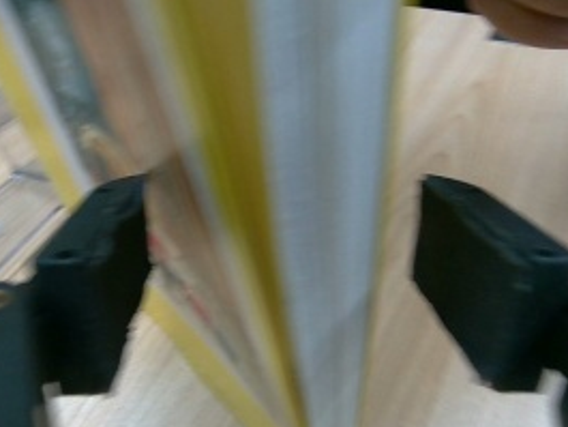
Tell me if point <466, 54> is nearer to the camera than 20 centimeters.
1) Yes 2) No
2
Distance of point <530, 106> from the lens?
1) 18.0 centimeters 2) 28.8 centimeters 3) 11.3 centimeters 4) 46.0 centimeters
2
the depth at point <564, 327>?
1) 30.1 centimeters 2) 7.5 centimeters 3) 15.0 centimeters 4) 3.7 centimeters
2
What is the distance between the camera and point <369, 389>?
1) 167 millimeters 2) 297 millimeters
1
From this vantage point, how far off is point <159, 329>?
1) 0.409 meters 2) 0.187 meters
2
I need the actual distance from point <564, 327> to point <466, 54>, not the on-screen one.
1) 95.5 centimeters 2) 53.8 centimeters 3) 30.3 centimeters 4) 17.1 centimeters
3
